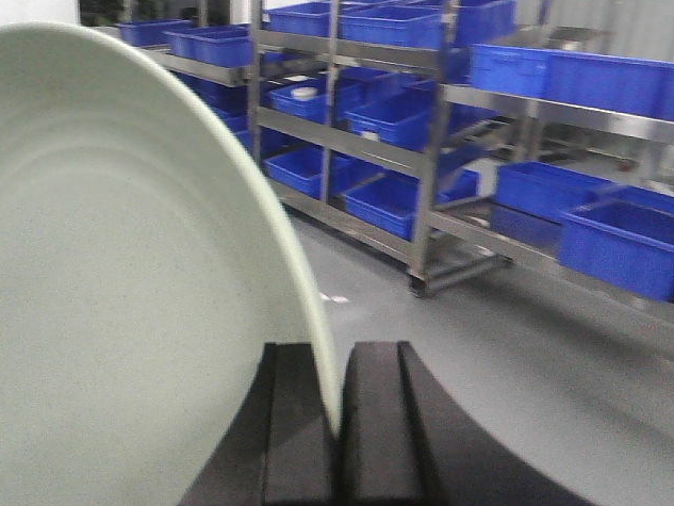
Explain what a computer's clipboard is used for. It temporarily holds copied or cut data so that it can be pasted somewhere else.
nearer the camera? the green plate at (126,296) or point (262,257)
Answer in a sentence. From the camera's viewpoint, the closer of the green plate at (126,296) and point (262,257) is point (262,257).
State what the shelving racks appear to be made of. The racks appear to be made of silvery metal, possibly stainless steel.
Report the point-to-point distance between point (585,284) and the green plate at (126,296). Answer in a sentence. As the crow flies, point (585,284) to the green plate at (126,296) is 178.2 centimeters.
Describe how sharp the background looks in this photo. The background is somewhat soft and blurry rather than crisp.
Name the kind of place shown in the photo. A storage area or stockroom
